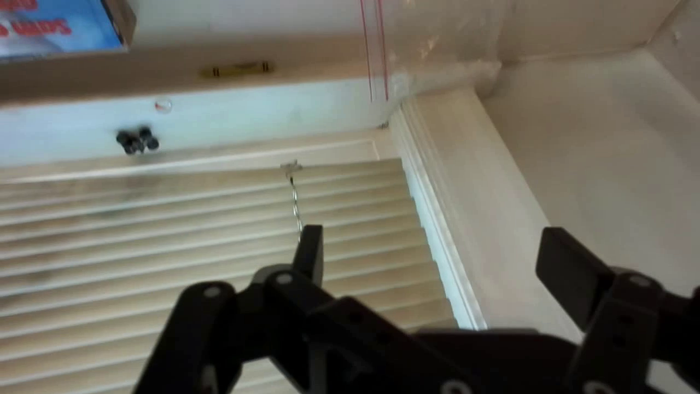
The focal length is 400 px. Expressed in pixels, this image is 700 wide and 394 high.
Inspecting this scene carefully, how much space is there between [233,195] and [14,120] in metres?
0.240

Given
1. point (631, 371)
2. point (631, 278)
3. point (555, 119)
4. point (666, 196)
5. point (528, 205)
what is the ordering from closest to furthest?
1. point (631, 371)
2. point (631, 278)
3. point (528, 205)
4. point (666, 196)
5. point (555, 119)

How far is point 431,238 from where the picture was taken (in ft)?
1.371

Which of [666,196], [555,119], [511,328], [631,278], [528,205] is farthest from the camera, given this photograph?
[555,119]

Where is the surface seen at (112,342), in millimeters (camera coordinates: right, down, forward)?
(-227, 136, 379)

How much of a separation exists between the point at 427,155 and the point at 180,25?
308 millimetres

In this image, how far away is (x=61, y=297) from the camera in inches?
16.11

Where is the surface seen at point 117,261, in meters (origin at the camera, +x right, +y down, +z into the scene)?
(-0.256, 0.069, 0.436)

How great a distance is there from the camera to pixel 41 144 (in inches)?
18.54

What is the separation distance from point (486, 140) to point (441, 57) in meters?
0.129

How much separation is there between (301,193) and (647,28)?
564 millimetres

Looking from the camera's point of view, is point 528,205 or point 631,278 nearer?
point 631,278

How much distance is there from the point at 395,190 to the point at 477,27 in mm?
231

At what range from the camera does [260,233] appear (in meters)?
0.464

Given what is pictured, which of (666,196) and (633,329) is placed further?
(666,196)

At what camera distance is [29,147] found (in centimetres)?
47.0

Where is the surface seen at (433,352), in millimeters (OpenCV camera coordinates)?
(16, 30, 79)

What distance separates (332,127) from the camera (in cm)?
55.1

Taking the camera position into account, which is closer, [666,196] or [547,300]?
[547,300]

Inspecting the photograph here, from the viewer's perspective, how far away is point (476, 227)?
395mm

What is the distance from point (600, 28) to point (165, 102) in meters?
0.597

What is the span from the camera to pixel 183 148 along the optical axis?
0.528 metres

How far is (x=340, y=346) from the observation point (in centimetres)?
8.5
